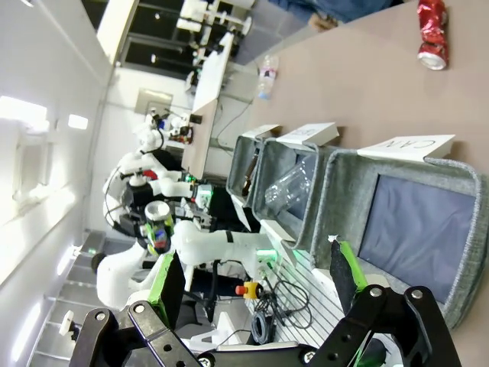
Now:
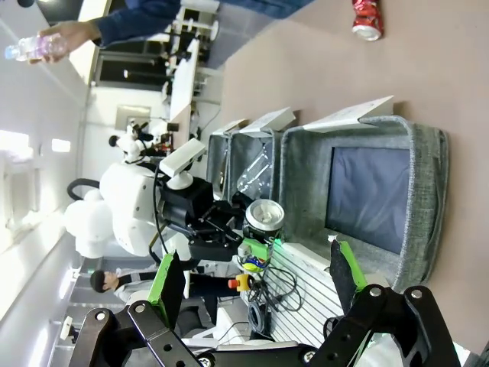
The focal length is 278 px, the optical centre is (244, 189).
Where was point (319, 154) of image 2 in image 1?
[364, 179]
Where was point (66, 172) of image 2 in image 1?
[79, 149]
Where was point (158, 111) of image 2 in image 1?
[180, 99]
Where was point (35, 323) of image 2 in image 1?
[29, 296]
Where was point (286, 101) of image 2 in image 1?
[329, 113]
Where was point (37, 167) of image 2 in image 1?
[51, 141]
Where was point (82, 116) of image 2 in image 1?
[103, 95]
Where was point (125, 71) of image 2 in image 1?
[153, 56]
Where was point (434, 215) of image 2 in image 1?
[479, 268]
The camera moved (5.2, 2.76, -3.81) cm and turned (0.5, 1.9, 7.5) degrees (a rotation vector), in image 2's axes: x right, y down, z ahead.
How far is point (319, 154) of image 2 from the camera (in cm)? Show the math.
In image 1: (364, 179)
Lens distortion: too large to triangulate
Depth by eye ≈ 52.4 cm
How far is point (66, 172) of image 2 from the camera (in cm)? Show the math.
In image 1: (79, 149)
Lens distortion: too large to triangulate
Depth by eye ≈ 392.1 cm
